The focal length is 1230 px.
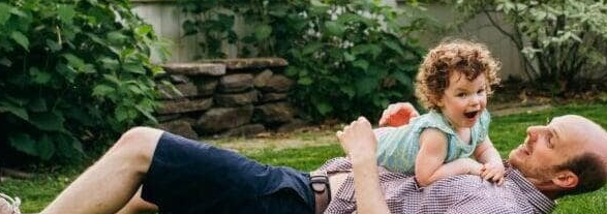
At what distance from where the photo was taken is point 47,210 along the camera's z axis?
140 inches

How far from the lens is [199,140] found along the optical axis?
7.38 m

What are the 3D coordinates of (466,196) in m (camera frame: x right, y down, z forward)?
(0.48, 0.26, 3.57)

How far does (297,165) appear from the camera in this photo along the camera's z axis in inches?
238

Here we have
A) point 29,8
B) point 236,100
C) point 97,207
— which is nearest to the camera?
point 97,207

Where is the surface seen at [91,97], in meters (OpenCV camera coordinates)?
(-1.08, -0.05, 6.28)

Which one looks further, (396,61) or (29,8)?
(396,61)

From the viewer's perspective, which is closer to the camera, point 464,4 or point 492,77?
point 492,77

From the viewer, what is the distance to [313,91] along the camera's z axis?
810cm

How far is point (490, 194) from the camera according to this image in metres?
3.63

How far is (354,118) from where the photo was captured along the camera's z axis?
27.0ft

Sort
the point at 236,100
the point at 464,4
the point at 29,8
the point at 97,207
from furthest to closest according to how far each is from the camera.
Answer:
the point at 464,4, the point at 236,100, the point at 29,8, the point at 97,207

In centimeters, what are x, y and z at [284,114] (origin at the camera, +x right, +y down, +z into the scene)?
(-12, 5, 798)

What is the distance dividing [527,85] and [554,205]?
20.0ft

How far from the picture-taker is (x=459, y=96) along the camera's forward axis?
3.59 metres

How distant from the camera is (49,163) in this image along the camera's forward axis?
6.12 meters

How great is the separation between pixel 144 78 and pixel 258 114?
165cm

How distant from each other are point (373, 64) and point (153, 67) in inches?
84.2

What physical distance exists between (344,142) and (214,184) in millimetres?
400

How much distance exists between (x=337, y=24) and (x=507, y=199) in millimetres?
4369

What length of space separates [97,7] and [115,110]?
55cm

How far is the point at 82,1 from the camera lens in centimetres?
600

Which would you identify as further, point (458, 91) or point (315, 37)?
point (315, 37)
